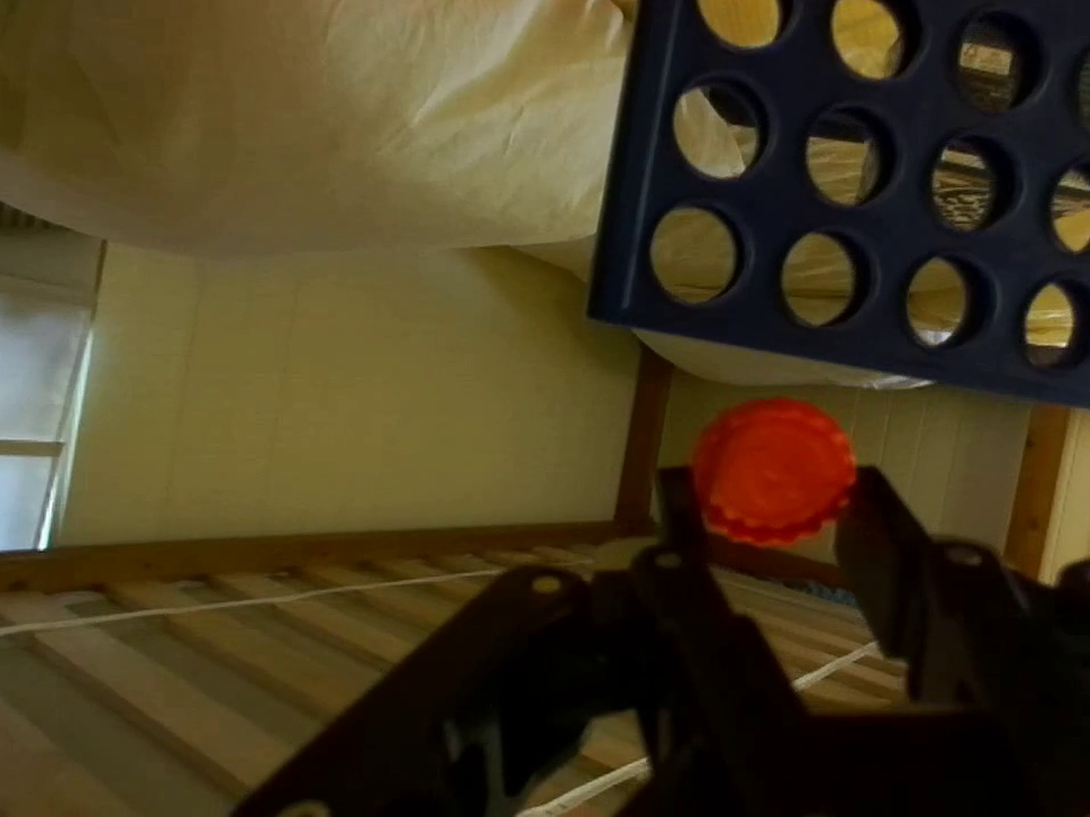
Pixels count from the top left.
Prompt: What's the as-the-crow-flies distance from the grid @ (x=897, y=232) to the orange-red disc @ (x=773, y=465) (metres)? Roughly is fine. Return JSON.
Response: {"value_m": 0.09}

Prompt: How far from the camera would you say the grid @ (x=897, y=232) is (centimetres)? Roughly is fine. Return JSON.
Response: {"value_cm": 22}

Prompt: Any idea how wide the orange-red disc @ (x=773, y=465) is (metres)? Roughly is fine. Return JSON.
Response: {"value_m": 0.03}

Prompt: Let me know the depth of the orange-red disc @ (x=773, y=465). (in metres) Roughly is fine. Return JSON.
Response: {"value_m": 0.16}

